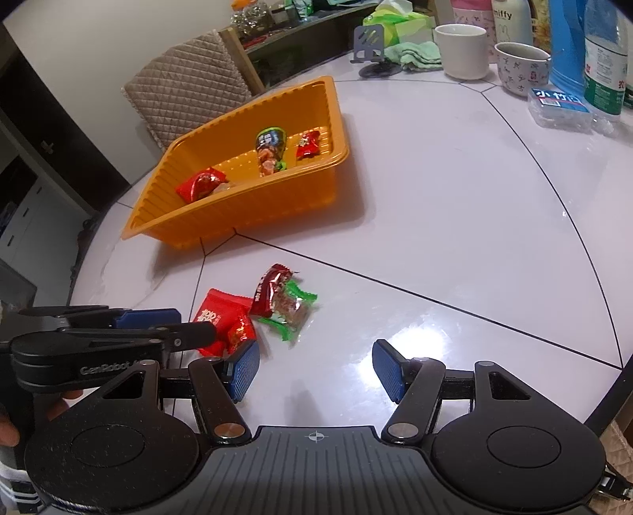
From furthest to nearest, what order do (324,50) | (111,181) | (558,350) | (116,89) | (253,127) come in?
(111,181) > (324,50) > (116,89) > (253,127) > (558,350)

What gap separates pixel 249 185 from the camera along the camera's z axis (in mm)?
247

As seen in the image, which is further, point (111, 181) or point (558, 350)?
point (111, 181)

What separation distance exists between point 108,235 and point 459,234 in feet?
1.952

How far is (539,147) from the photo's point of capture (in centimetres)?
24.4

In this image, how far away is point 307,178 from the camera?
0.845ft

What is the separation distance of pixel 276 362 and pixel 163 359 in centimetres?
10.0

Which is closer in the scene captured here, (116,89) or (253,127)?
(253,127)

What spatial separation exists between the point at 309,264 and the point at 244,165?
222 mm

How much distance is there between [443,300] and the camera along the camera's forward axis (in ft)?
0.679

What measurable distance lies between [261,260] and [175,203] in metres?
0.192

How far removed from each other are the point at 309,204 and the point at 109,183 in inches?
121.66

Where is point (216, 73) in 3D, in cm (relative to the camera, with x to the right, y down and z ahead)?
(-39.2, -77.7, 90.8)

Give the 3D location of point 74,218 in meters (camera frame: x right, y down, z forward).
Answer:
(-2.501, -0.574, 2.252)

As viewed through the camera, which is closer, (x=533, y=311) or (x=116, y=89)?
(x=533, y=311)

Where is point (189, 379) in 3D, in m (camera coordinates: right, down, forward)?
(-0.040, 0.033, 0.083)

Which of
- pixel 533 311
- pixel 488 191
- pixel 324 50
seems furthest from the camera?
pixel 324 50

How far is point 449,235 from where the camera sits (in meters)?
0.233

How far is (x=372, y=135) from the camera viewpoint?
340 millimetres

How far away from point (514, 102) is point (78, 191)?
348.5 cm

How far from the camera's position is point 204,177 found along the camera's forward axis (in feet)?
1.209

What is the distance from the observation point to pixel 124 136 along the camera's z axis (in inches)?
42.70

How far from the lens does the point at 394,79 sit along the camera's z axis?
0.413m
